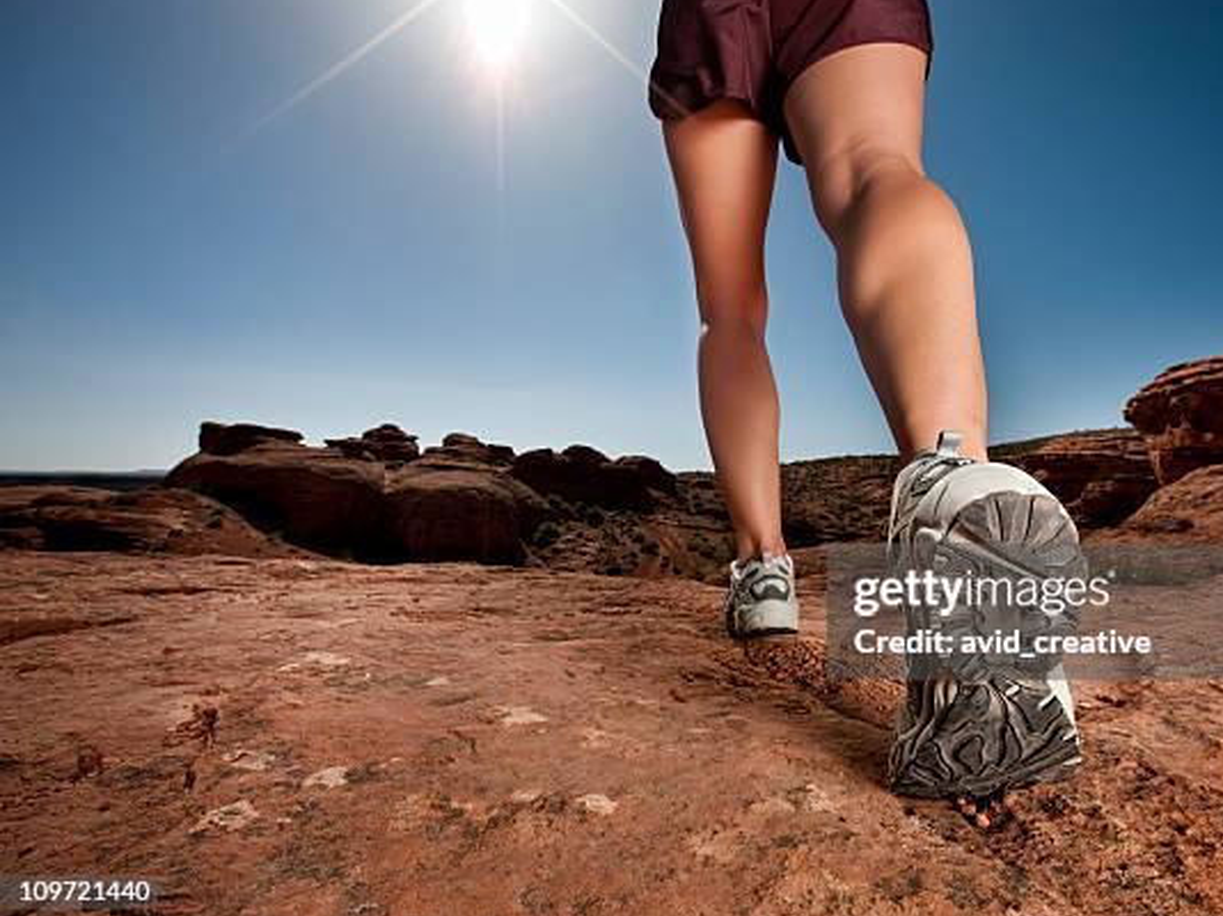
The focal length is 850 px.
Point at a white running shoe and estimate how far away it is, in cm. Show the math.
Position in the image: (983, 685)
Edges: (956, 433), (988, 795)
Size in the image = sqrt((988 - 956)**2 + (795 - 433)**2) = 363 px
Actual size ~ 25.0 cm
Distance from the camera = focal length * actual size / size in the image = 850 * 25.0 / 363 = 58.5 cm
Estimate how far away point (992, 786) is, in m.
0.594
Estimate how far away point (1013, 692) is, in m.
0.578
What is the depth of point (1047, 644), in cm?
57.9
